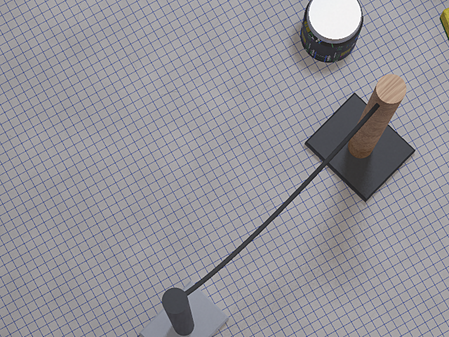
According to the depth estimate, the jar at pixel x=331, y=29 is 1.70m from the camera.
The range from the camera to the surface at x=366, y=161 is 1.77m.
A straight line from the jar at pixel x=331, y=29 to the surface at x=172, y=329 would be 0.39m long.
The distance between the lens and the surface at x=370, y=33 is 1.81m.
